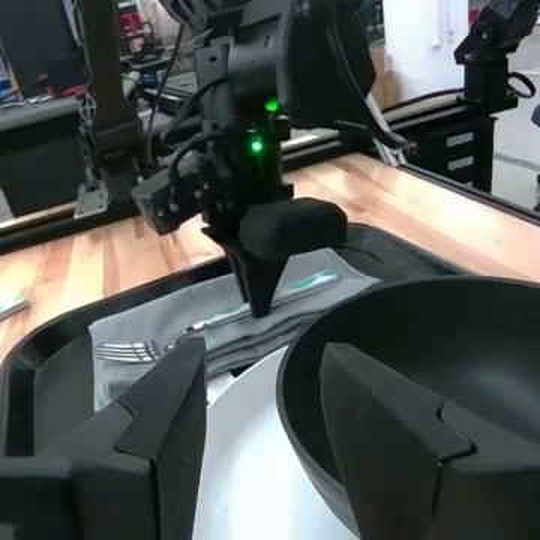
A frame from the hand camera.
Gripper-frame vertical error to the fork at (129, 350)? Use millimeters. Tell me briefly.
Move 132 mm down.
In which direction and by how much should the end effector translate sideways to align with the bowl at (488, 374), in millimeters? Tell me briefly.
Something like 126 mm to the right.
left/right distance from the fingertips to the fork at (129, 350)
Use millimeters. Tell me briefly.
For the fork at (129, 350): 83 mm to the left.
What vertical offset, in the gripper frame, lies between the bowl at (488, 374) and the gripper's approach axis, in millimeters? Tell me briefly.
That's 77 mm down, gripper frame.
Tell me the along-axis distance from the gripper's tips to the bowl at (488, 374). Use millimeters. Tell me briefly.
118 mm forward.
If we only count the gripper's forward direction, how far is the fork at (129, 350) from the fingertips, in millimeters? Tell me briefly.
244 mm more.
